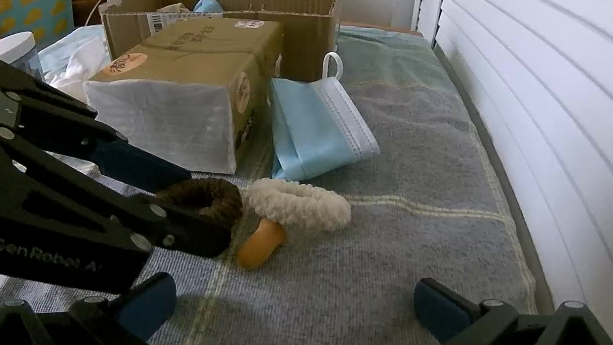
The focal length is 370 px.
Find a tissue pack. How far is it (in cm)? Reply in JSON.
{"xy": [186, 94], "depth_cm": 18.2}
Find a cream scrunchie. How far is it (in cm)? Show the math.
Pixel: (285, 201)
Endpoints: (246, 194), (350, 215)
Apparent size = √((350 − 246)² + (215 − 194)²) = 106 px
Physical size ≈ 4.9 cm
Depth = focal length × physical size / apparent size = 370 × 4.9 / 106 = 17.1 cm
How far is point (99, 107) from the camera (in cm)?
19.4
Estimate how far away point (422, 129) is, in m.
0.246
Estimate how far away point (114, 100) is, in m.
0.189
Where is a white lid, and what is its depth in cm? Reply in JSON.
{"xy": [12, 47], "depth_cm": 24.2}
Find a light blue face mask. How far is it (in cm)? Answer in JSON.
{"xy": [321, 132], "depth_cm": 19.8}
